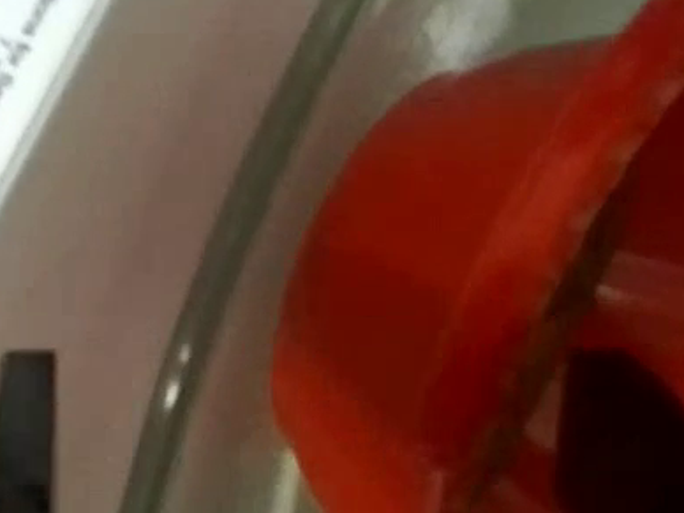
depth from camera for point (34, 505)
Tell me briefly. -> Around 0.122 m.
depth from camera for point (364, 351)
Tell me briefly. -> Around 0.207 m.
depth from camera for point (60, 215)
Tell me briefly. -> Around 0.189 m.
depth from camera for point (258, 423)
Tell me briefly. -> Around 0.231 m.
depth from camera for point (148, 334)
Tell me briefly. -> Around 0.217 m.
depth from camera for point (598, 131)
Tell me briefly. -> Around 0.194 m.
